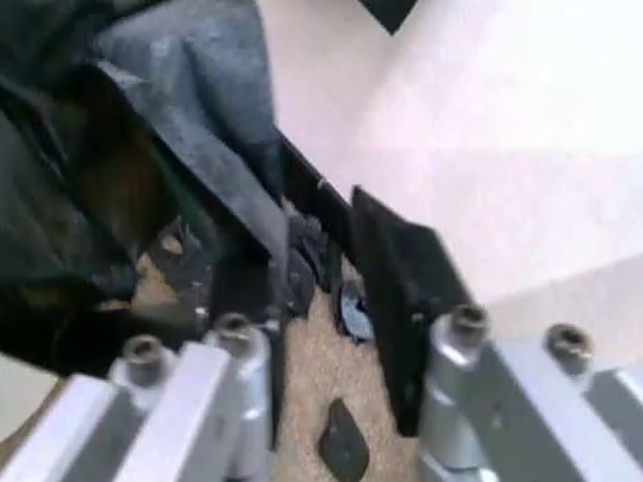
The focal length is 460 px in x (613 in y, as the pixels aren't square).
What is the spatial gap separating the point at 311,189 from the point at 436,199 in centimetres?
16.6

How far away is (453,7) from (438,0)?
1.6cm

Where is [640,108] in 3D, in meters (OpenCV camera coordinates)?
(0.288, -0.091, 0.442)

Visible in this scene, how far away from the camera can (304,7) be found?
50.8 cm

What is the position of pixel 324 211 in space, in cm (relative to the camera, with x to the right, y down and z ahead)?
(0.2, -3.1, 63.0)

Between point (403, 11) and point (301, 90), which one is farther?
point (301, 90)

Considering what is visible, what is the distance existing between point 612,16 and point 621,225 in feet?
0.53

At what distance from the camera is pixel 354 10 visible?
0.49 meters

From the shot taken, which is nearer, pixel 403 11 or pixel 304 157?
pixel 403 11

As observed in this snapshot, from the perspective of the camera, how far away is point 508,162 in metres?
0.50

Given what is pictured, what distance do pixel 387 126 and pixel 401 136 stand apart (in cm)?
1.8

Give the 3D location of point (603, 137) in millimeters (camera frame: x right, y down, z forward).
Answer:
(267, -75, 463)

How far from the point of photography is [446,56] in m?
0.48

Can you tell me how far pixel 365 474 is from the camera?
0.53 m

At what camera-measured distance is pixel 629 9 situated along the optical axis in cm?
41.4

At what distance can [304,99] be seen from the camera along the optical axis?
1.840 ft

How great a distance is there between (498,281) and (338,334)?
0.20m

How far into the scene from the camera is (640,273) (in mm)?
505

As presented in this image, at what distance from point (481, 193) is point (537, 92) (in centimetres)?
9.9

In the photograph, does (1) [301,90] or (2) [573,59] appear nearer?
(2) [573,59]

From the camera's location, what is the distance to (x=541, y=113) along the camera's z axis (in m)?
0.47
